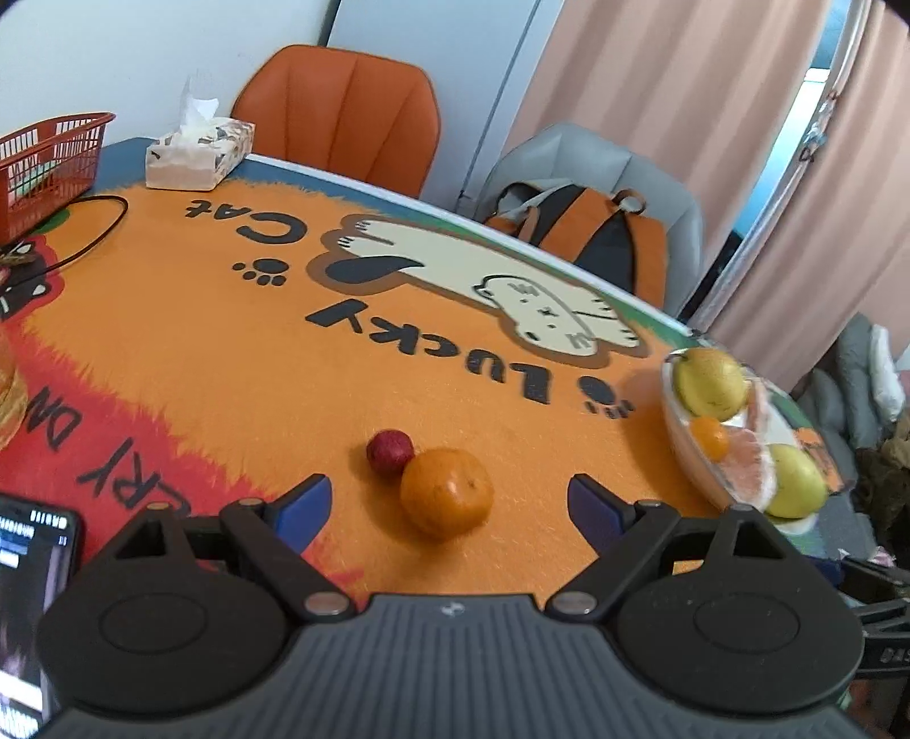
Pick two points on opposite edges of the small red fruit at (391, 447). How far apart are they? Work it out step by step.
Physical size ~ 2.4 cm
Edges: (374, 472), (402, 432)
Size in the image = sqrt((402 - 374)**2 + (472 - 432)**2) = 49 px
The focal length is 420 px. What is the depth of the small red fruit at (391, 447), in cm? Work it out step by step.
Depth = focal length * physical size / size in the image = 420 * 2.4 / 49 = 20.6 cm
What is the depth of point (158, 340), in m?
0.21
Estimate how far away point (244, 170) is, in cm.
42.6
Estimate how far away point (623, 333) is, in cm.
42.0
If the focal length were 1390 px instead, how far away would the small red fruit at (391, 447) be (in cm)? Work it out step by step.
Depth = focal length * physical size / size in the image = 1390 * 2.4 / 49 = 68.1 cm
